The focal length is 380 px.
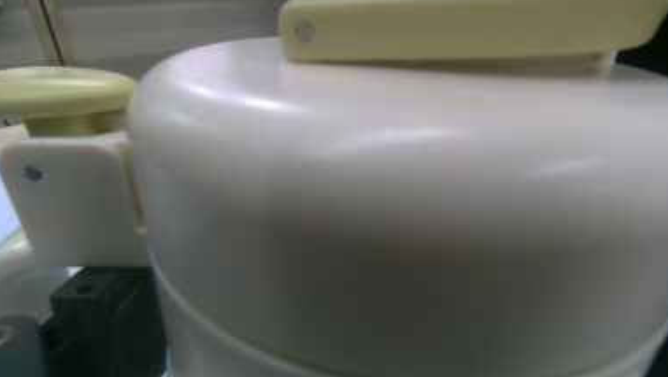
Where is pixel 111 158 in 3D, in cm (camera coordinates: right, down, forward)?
(-3.6, -0.5, 6.2)

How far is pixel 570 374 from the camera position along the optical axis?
1.97 inches

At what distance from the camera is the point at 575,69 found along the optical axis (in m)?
0.06

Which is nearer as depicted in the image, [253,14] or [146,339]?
[146,339]

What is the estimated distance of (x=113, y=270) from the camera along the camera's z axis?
7.0cm

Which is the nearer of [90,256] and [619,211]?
[619,211]

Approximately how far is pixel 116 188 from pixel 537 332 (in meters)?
0.07

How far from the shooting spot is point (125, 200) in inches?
2.56

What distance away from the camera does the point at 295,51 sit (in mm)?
63

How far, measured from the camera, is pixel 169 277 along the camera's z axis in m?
0.06

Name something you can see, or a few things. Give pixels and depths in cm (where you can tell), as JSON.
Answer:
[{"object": "round yellow knob", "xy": [48, 92]}, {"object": "pale yellow lever", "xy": [481, 20], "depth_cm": 5.2}]

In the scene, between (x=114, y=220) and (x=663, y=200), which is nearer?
(x=663, y=200)

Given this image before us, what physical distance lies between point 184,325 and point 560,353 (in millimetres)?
55

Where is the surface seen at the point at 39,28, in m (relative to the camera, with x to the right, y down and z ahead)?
(-0.852, -0.462, 1.110)

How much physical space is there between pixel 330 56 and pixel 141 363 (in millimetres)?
65

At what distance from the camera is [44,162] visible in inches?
2.49

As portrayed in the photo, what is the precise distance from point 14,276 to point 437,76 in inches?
3.53

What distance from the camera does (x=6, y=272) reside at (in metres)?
0.08
